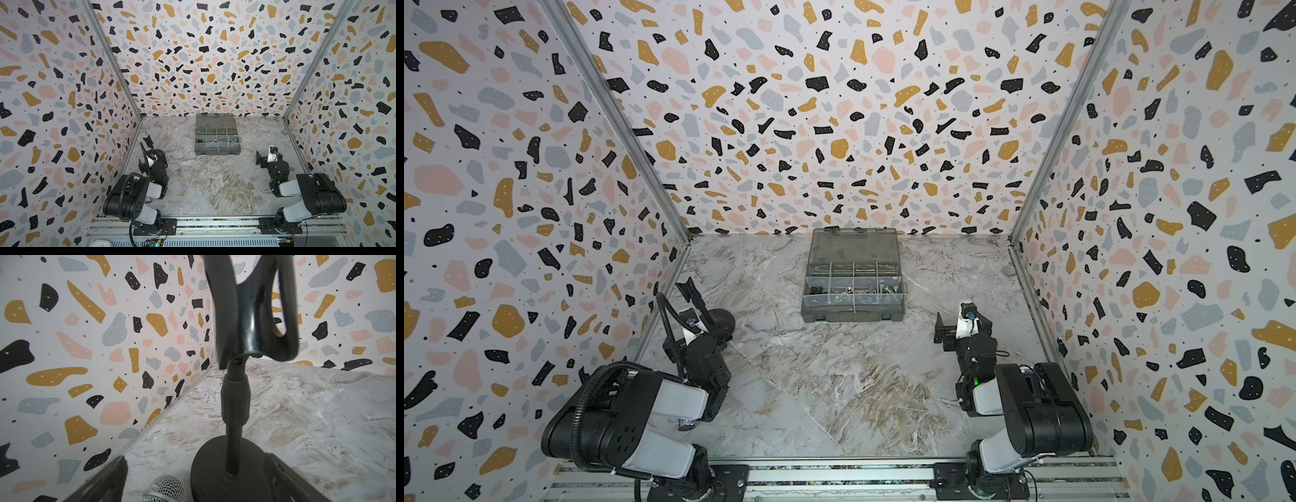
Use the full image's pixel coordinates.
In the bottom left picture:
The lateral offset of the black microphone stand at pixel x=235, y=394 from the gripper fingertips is 1.2in to the right.
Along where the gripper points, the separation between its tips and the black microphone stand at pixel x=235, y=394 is 1.2in.
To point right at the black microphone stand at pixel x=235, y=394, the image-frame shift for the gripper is up.
